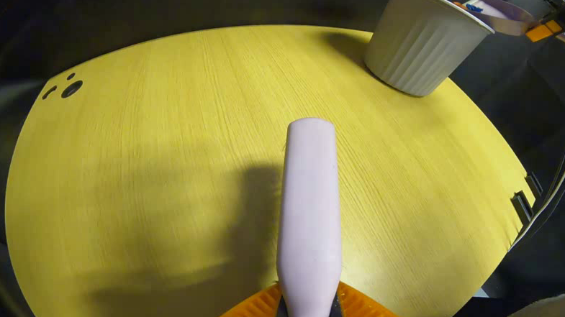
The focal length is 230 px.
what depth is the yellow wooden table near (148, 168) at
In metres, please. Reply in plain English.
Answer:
It's 0.187 m away.
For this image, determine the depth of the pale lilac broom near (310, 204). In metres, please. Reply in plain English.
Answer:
Roughly 0.109 m.
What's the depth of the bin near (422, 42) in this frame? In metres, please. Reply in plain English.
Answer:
Roughly 0.224 m.
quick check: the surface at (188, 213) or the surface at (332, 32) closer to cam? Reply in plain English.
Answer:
Looks like the surface at (188, 213).
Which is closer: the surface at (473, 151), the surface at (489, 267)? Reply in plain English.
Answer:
I'd say the surface at (489, 267).
